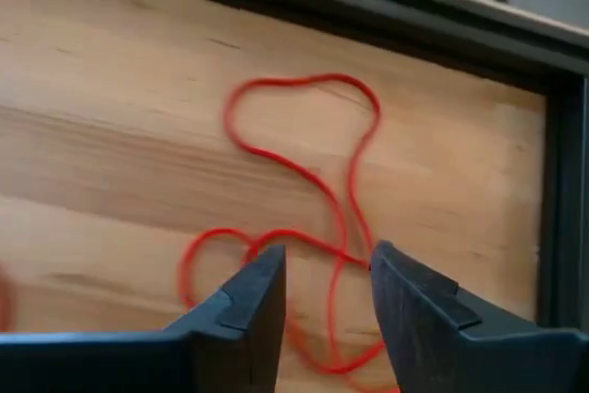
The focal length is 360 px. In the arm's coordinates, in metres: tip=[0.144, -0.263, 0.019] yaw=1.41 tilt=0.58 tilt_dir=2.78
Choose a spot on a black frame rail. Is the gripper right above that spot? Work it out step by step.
Black frame rail: pixel (571, 197)
Where the gripper would land: (316, 259)
Gap right in the image: about 0.105 m
Gap up in the image: about 0.025 m
Image right, in the arm's axes = (cos(yaw), sin(yaw)) = (cos(1.41), sin(1.41)) = (0.160, 0.987)
Image up, in the arm's axes = (-sin(yaw), cos(yaw)) = (-0.987, 0.160)
Move = gap right * image right + gap up * image up = 0.105 * (0.160, 0.987) + 0.025 * (-0.987, 0.160) = (-0.008, 0.108) m
New position = tip + move = (0.144, -0.263) + (-0.008, 0.108) = (0.136, -0.155) m
Length of the move = sqrt((-0.008)^2 + 0.108^2) = 0.108 m
Lined up (within 0.02 m)? 0.108 >= 0.02, so no
